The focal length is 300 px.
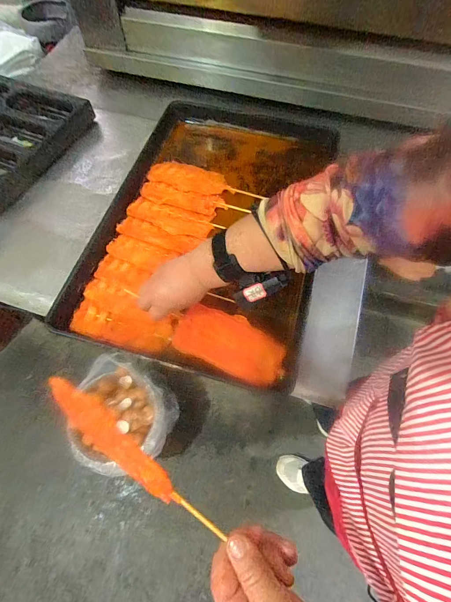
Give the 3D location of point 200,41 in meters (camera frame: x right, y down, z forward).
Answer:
(-0.063, -0.649, 0.760)

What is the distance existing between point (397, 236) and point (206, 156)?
0.546 metres

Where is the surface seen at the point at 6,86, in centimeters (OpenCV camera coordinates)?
(-54.7, -53.6, 75.8)

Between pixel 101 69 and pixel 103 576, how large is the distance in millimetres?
1538

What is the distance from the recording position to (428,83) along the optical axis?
0.709 meters

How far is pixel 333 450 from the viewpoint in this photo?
0.397 meters

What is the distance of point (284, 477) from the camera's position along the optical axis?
1037mm

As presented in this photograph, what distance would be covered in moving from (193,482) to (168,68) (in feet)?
4.165

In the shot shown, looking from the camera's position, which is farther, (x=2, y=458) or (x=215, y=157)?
(x=2, y=458)

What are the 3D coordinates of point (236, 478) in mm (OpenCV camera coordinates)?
(40, 625, 1068)

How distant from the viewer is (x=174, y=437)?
1111 mm

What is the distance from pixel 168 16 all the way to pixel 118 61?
181mm

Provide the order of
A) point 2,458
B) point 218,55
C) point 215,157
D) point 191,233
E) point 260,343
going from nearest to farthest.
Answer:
point 260,343 → point 191,233 → point 215,157 → point 218,55 → point 2,458

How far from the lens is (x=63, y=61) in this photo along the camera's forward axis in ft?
3.005

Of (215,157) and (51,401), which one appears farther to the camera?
(51,401)

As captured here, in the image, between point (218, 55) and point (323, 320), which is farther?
point (218, 55)

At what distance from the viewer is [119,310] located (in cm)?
52.3

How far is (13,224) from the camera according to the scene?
0.615 metres

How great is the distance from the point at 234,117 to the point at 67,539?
1398 mm

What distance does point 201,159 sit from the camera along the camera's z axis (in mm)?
684

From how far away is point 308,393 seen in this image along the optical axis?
0.489 meters

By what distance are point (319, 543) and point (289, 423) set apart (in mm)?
370

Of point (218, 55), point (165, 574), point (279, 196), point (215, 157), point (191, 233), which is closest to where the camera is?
point (279, 196)
